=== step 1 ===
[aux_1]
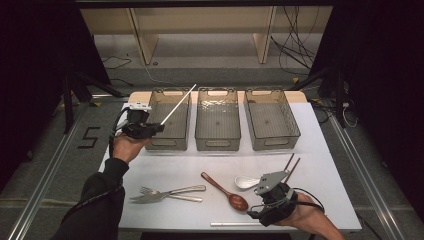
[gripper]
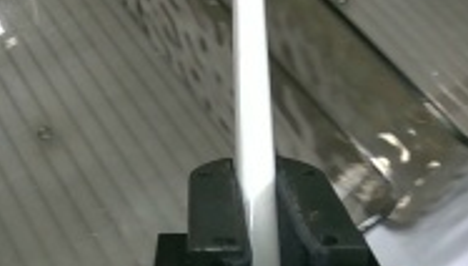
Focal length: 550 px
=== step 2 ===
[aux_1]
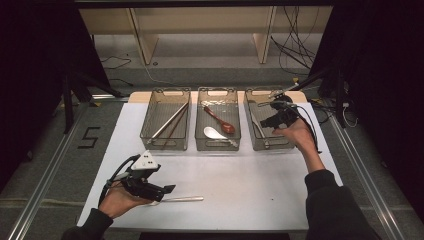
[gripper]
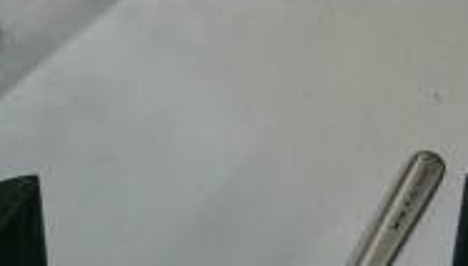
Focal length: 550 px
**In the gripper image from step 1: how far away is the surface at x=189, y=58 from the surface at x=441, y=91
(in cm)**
14 centimeters

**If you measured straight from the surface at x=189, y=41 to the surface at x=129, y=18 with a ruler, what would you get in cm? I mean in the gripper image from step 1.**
6 centimeters

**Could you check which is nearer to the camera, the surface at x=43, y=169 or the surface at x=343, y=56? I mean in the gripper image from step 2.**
the surface at x=43, y=169

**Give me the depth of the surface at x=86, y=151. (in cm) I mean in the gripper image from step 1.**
25 centimeters

